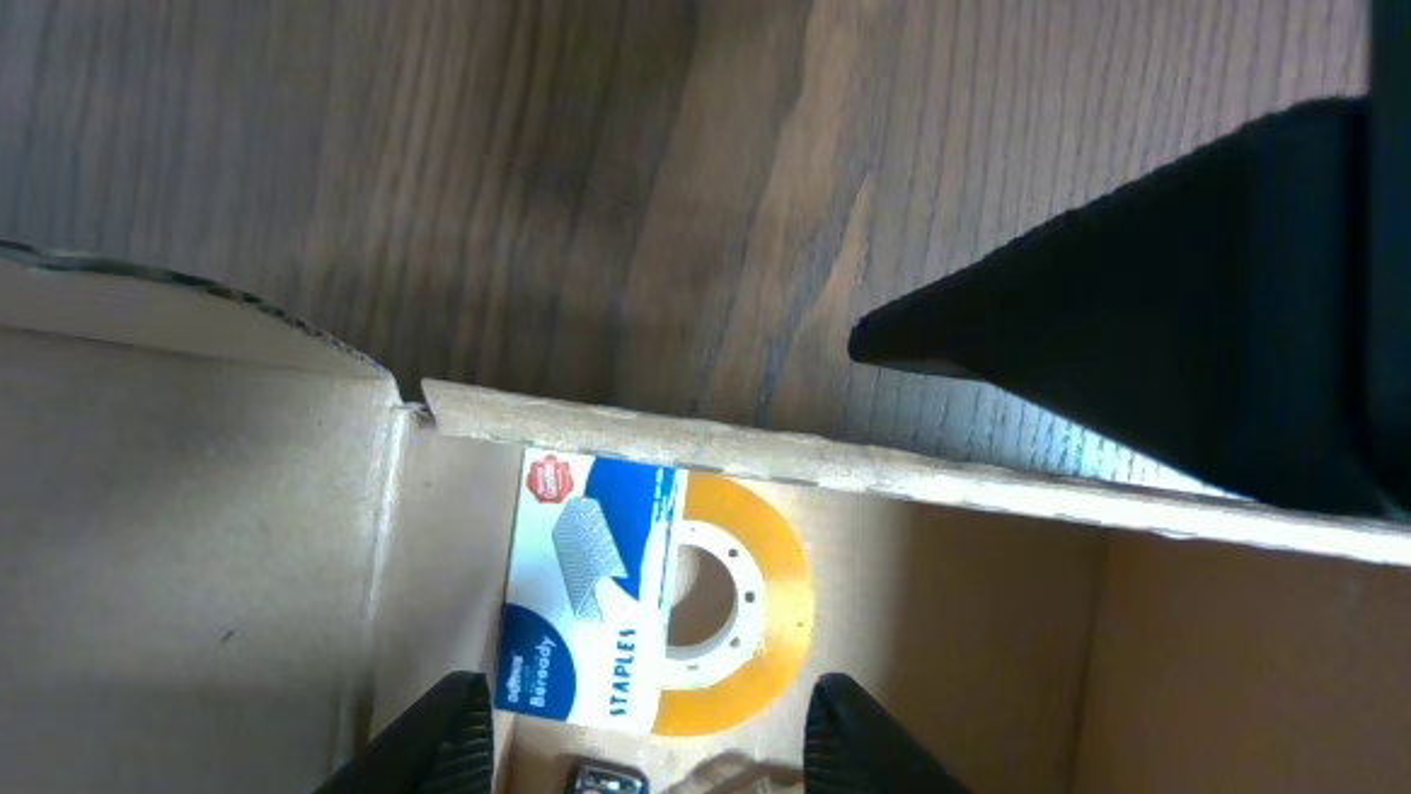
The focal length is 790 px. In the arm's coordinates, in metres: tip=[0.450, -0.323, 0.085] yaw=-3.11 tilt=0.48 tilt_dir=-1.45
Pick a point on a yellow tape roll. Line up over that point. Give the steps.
Yellow tape roll: at (698, 712)
Where the gripper would land: (648, 623)
Offset right in the picture ~ 0.009 m
Offset up in the picture ~ -0.022 m
Picture right, in the arm's axes = (cos(yaw), sin(yaw)) = (cos(-3.11), sin(-3.11)) = (-1.000, -0.032)
Picture up, in the arm's axes = (-sin(yaw), cos(yaw)) = (0.032, -1.000)
Move = offset right * picture right + offset up * picture up = 0.009 * (-1.000, -0.032) + (-0.022) * (0.032, -1.000) = (-0.010, 0.022) m
Goal = tip + move = (0.450, -0.323) + (-0.010, 0.022) = (0.440, -0.301) m
Distance to move = sqrt((-0.010)**2 + 0.022**2) = 0.024 m
Lined up already (within 0.02 m)? 0.024 >= 0.02, so no
